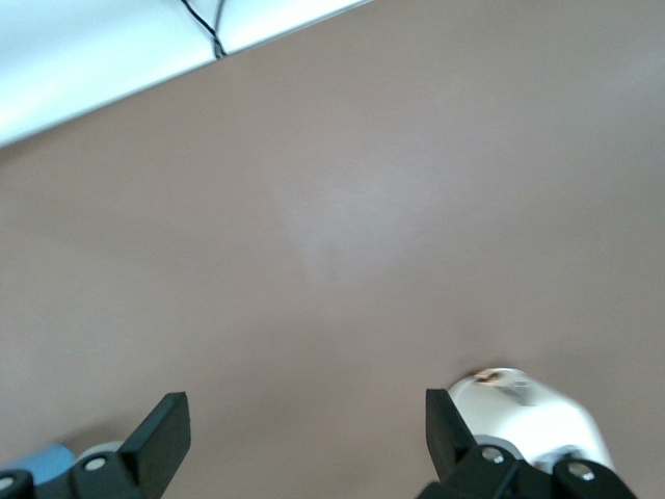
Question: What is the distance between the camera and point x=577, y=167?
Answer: Its depth is about 64.3 centimeters.

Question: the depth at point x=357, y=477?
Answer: 61.6 centimeters from the camera.

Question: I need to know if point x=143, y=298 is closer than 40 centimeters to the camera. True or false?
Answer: False.

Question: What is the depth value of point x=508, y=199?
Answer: The camera is 63.6 centimeters from point x=508, y=199.

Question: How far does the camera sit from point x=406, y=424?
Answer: 62.1 centimeters, roughly.

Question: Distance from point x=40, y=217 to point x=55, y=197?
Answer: Around 3.8 centimeters.

